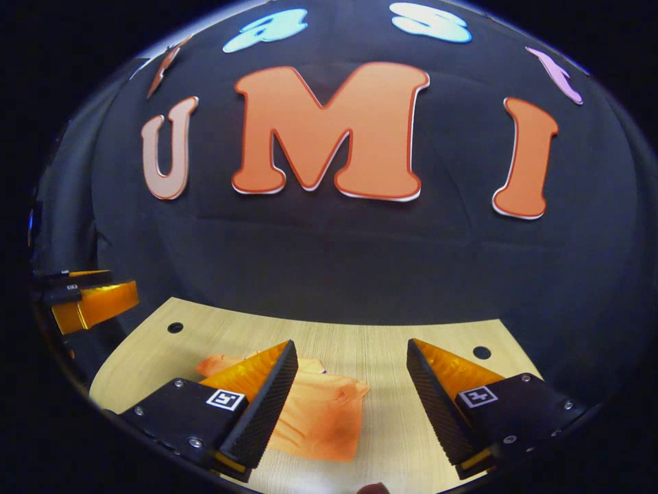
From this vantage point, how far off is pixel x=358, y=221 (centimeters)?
~39.7 cm
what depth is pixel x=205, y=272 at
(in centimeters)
~52.6 cm
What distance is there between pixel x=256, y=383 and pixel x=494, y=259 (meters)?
~0.504 m
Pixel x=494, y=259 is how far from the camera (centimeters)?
~38.5 cm
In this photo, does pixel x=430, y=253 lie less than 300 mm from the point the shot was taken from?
no
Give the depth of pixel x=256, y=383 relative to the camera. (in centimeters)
~8.8 cm
